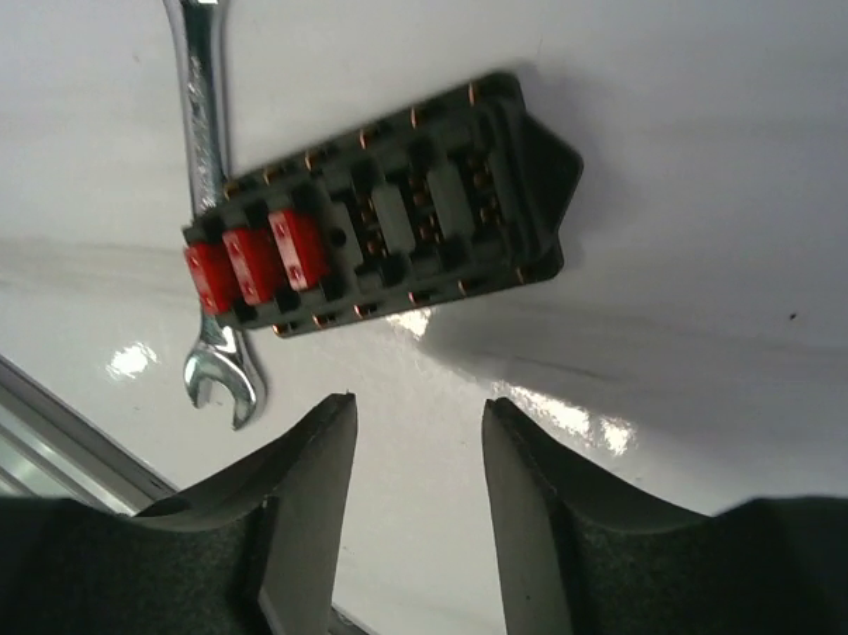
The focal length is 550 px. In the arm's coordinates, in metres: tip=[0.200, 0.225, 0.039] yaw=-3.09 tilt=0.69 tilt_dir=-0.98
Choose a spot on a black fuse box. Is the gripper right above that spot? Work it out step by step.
Black fuse box: at (435, 204)
Spot straight below the gripper: (445, 374)
Error right in the picture ≈ 0.010 m
Error up in the picture ≈ 0.054 m
Picture right, in the arm's axes = (cos(yaw), sin(yaw)) = (cos(-3.09), sin(-3.09)) = (-0.999, -0.052)
Picture up, in the arm's axes = (-sin(yaw), cos(yaw)) = (0.052, -0.999)
Move = error right × picture right + error up × picture up = 0.010 × (-0.999, -0.052) + 0.054 × (0.052, -0.999) = (-0.007, -0.054) m
Target = tip + move = (0.200, 0.225) + (-0.007, -0.054) = (0.193, 0.171) m
Distance to move = √((-0.007)² + (-0.054)²) = 0.054 m
Lined up (within 0.02 m)? 0.054 ≥ 0.02, so no
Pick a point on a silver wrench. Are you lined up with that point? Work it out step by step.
Silver wrench: at (220, 357)
Spot straight below the gripper: (445, 374)
Error right in the picture ≈ -0.088 m
Error up in the picture ≈ -0.005 m (measured in the arm's xy plane; from this camera angle, the point appears above the landing spot)
Picture right, in the arm's axes = (cos(yaw), sin(yaw)) = (cos(-3.09), sin(-3.09)) = (-0.999, -0.052)
Picture up, in the arm's axes = (-sin(yaw), cos(yaw)) = (0.052, -0.999)
Move = error right × picture right + error up × picture up = -0.088 × (-0.999, -0.052) + (-0.005) × (0.052, -0.999) = (0.088, 0.010) m
Target = tip + move = (0.200, 0.225) + (0.088, 0.010) = (0.288, 0.235) m
Distance to move = √(0.088² + 0.010²) = 0.089 m
Lined up (within 0.02 m)? 0.089 ≥ 0.02, so no
